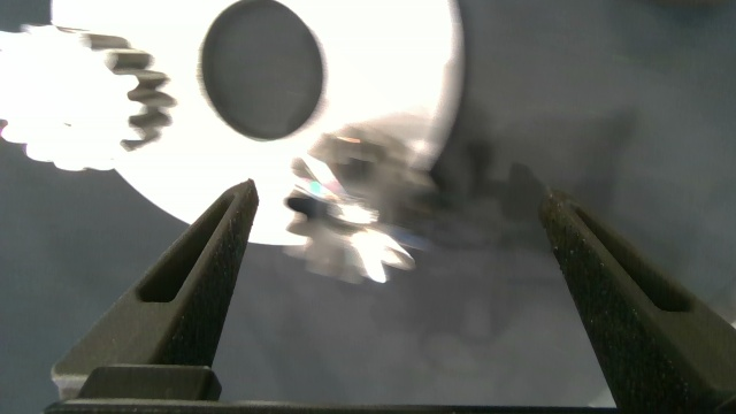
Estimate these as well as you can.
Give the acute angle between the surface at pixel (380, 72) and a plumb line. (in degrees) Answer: approx. 86 degrees
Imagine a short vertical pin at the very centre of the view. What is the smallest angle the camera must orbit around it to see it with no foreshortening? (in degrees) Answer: approx. 68 degrees
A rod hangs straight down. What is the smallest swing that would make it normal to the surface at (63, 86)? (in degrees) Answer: approx. 14 degrees
